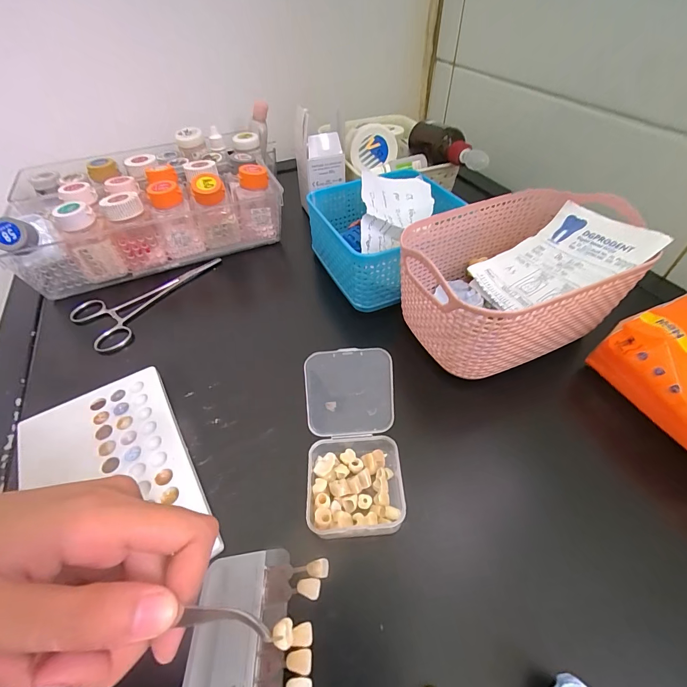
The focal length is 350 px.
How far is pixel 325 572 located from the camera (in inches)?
6.61

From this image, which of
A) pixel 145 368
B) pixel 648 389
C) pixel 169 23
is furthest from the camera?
pixel 169 23

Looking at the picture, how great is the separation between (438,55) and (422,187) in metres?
0.349

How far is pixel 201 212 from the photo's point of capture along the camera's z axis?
351 mm

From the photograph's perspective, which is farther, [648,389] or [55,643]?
[648,389]

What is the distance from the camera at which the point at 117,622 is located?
0.121 m

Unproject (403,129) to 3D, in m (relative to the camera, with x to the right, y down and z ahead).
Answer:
(0.084, -0.301, 0.492)

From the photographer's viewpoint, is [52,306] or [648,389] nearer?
[648,389]

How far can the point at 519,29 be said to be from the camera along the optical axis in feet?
1.668

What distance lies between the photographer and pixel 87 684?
0.408ft

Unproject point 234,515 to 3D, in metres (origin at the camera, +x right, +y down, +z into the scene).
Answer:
(-0.066, 0.104, 0.210)

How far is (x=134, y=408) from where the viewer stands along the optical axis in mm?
253

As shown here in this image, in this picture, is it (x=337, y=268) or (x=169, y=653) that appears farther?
(x=337, y=268)

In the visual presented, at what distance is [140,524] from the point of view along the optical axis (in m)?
0.135

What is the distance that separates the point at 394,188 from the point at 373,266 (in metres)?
0.103

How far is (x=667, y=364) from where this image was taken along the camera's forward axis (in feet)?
0.710

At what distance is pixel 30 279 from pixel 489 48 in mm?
688

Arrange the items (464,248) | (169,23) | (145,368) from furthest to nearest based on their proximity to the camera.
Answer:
(169,23) > (464,248) > (145,368)

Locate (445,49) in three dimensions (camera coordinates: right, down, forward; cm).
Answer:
(15.1, -43.6, 51.9)

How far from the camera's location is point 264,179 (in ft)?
1.203

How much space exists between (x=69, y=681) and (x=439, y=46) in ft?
2.379

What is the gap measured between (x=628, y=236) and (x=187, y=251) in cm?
39.1

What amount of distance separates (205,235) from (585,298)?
34.5 centimetres
